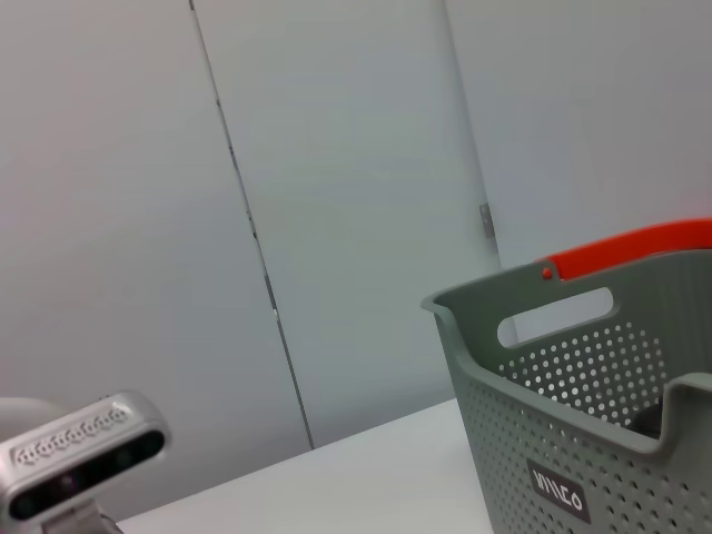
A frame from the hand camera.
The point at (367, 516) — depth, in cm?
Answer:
approx. 61.6 centimetres
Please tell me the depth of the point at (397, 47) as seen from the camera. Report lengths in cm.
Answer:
approx. 84.2 centimetres
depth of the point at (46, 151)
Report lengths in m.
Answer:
approx. 0.788 metres
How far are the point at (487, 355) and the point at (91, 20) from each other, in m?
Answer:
approx. 0.590 metres
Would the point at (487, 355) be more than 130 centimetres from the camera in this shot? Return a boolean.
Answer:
false
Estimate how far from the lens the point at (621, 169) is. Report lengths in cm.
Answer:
approx. 65.0 centimetres
